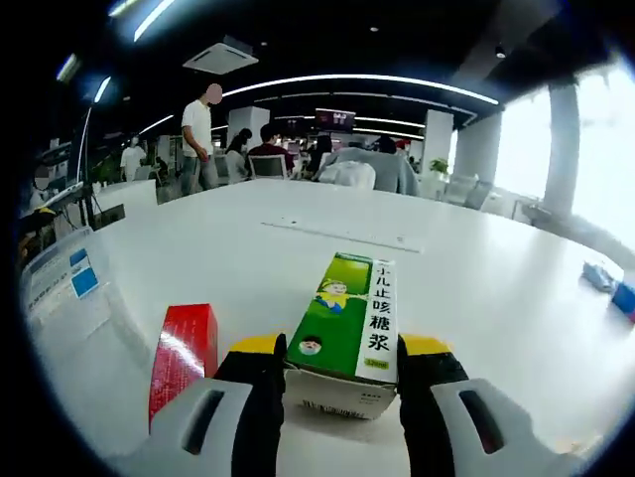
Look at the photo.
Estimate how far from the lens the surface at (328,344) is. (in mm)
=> Depth: 92 mm.
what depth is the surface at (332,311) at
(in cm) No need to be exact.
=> Around 11 cm.
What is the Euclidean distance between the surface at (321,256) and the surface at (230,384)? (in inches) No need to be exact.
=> About 9 in.
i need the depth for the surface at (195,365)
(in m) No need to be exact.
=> Approximately 0.09 m.
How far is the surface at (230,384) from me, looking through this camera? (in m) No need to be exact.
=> Somewhere near 0.06 m.
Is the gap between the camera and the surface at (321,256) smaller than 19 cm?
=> nope
